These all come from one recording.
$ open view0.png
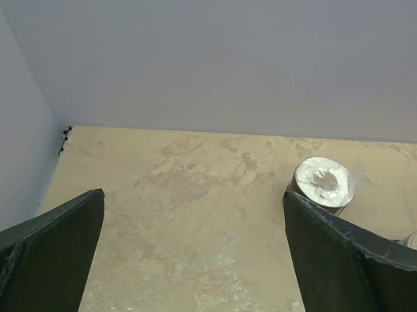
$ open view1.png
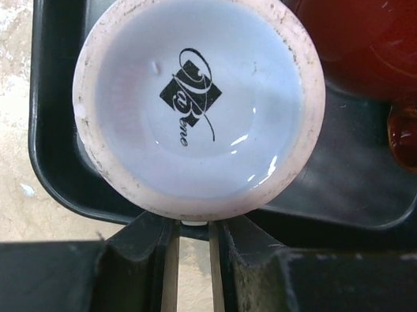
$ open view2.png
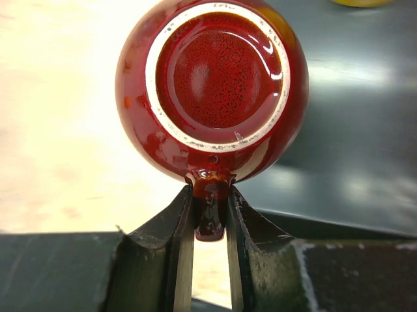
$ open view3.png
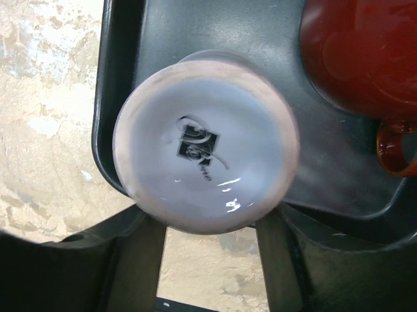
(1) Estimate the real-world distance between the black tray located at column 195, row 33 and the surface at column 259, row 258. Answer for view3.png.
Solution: 7.3 inches
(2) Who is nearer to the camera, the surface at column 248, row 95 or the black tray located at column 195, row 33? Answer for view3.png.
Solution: the surface at column 248, row 95
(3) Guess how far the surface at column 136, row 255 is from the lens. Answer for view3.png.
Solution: 3.4 inches
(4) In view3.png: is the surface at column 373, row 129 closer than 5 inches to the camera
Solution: no
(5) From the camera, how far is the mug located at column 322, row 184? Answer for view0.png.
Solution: 20.1 inches
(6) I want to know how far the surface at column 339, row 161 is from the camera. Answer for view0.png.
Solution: 26.4 inches
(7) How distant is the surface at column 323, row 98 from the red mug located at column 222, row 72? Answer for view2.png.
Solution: 5.8 inches
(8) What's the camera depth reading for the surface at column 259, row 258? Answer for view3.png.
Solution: 8.7 inches
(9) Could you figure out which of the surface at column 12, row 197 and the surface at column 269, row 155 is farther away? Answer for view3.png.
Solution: the surface at column 12, row 197
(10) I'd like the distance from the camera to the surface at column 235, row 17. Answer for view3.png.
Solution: 6.4 inches
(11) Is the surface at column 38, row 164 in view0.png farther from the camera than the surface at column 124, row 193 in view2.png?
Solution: yes
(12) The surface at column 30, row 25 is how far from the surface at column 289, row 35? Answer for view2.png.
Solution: 13.3 inches
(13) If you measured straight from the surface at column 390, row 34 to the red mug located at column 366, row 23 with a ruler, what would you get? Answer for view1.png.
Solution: 0.4 inches
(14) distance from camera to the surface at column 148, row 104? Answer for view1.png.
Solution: 3.4 inches
